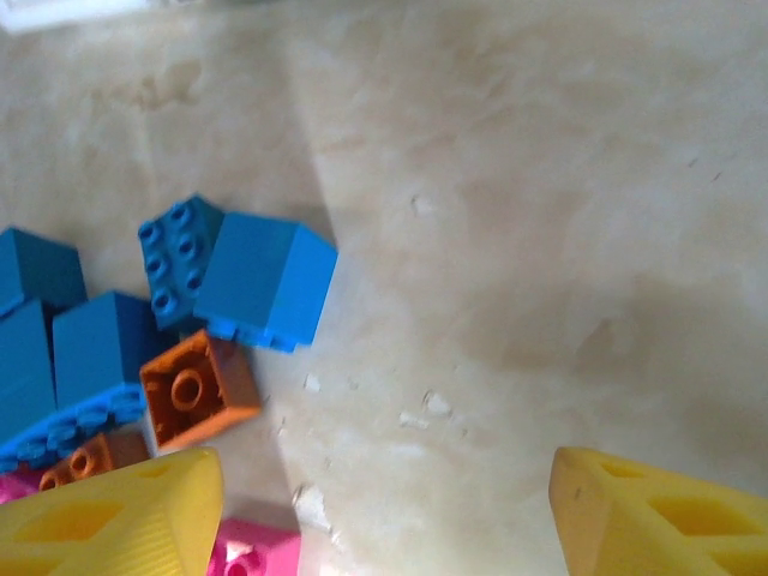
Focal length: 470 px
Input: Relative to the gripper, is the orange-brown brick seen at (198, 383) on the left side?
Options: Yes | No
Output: Yes
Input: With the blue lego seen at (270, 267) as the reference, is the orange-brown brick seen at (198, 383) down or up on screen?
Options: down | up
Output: down
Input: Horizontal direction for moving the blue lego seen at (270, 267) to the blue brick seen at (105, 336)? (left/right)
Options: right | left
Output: left
